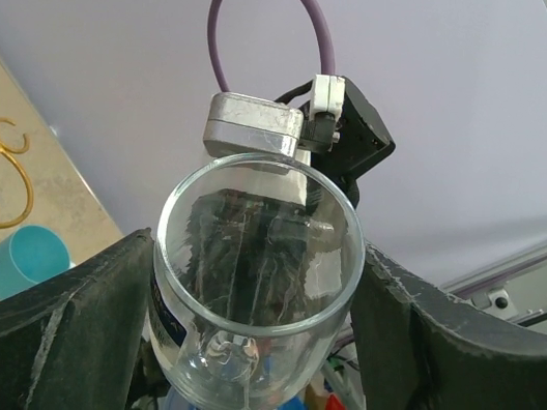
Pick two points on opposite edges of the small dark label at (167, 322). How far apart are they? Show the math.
Physical size: about 1.5 cm
Endpoints: (151, 293), (180, 345)
Apparent size = sqrt((180 - 151)^2 + (345 - 293)^2) = 60 px
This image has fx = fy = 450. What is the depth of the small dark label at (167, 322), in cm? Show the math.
Distance = focal length * physical size / apparent size = 450 * 1.5 / 60 = 11.2 cm
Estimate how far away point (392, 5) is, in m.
0.790
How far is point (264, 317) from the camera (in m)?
0.110
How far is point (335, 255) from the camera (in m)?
0.115
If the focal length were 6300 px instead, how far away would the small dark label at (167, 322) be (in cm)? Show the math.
Distance = focal length * physical size / apparent size = 6300 * 1.5 / 60 = 157.5 cm
